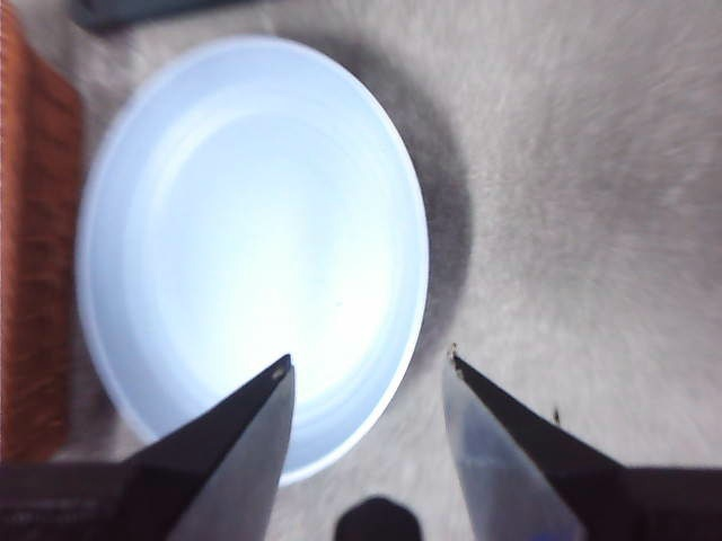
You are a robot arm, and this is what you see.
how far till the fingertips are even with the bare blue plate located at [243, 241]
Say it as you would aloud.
fifteen centimetres

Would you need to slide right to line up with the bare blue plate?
nope

